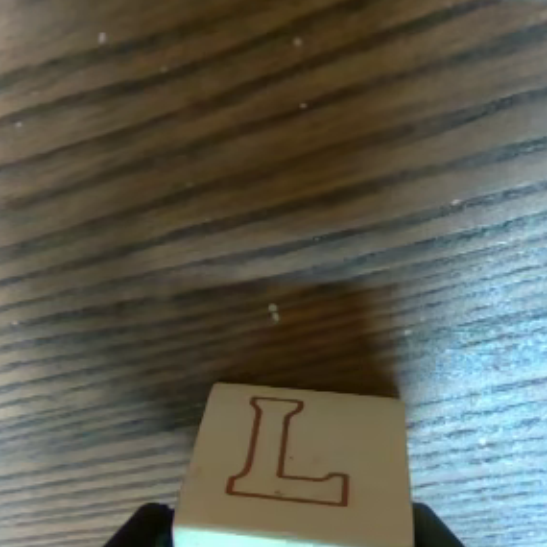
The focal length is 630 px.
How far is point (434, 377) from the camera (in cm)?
9.7
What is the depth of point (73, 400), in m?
0.110
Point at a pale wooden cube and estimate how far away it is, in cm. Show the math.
Location: (294, 507)
Opposite edges: (174, 513), (411, 534)
Size in pixels = √((411 - 174)² + (534 - 513)²) = 238 px
Real size ≈ 3.1 cm
Depth = focal length · real size / size in pixels = 630 · 3.1 / 238 = 8.2 cm
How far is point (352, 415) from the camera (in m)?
0.096
